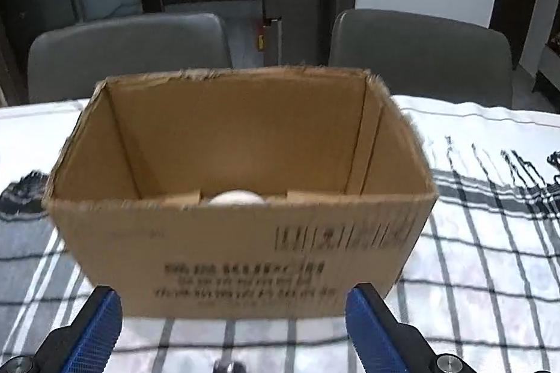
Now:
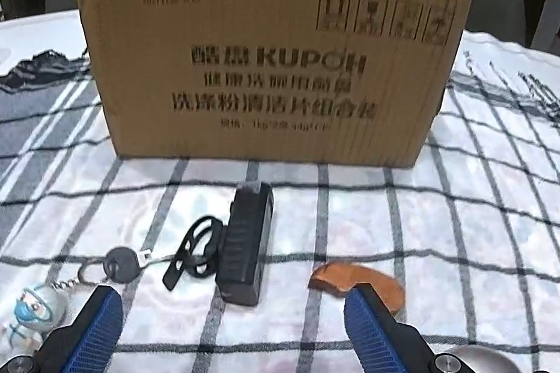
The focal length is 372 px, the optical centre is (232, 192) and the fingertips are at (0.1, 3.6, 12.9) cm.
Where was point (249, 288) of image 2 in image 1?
out of view
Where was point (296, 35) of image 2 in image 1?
[257, 255]
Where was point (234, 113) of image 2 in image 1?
[208, 299]
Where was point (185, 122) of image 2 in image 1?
[168, 302]
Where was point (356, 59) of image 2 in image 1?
[315, 265]
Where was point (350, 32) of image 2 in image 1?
[308, 250]
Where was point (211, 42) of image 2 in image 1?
[181, 261]
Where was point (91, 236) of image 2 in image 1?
out of view
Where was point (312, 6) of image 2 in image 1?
[270, 238]
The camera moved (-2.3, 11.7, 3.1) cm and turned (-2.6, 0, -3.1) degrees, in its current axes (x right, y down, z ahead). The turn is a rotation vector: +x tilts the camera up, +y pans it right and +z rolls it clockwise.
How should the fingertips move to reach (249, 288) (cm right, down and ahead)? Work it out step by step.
Match in image 1: out of view, so can't triangulate
Depth ≈ 18.1 cm
Right of the camera = (x − centre x) × depth / focal length = (249 − 232) × 18.1 / 372 = 0.8 cm
Down from the camera = (y − centre y) × depth / focal length = (288 − 192) × 18.1 / 372 = 4.7 cm
From the fingertips = (right, down, depth) − fingertips = (0.8, 4.7, 18.1) − (0.1, 3.6, 12.9) = (0.7, 1.1, 5.2) cm
Between the fingers? no
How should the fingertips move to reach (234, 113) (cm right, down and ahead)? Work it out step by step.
Match in image 1: (208, 299)
Lens distortion: small
With the camera's turn undone = (208, 299) rotated by (2.6, 0, 3.1) degrees = (203, 280)
Disparity in y = 280 − 113 = 167 px
Pixels from centre = 280 − 192 = 88 px
Depth = (focal length × move down − pixels from centre × move ahead) / disparity = (372 × 11.7 − 88 × 3.1) / 167 = (4352.4 − 272.8) / 167 = 4079.6 / 167 = 24.4 cm
Right of the camera = (x − centre x) × depth / focal length = (234 − 232) × 24.4 / 372 = 0.1 cm
Down from the camera = (y − centre y) × depth / focal length = (113 − 192) × 24.4 / 372 = -5.2 cm
From the fingertips = (right, down, depth) − fingertips = (0.1, -5.2, 24.4) − (0.1, 3.6, 12.9) = (0.0, -8.8, 11.5) cm
Between the fingers? no
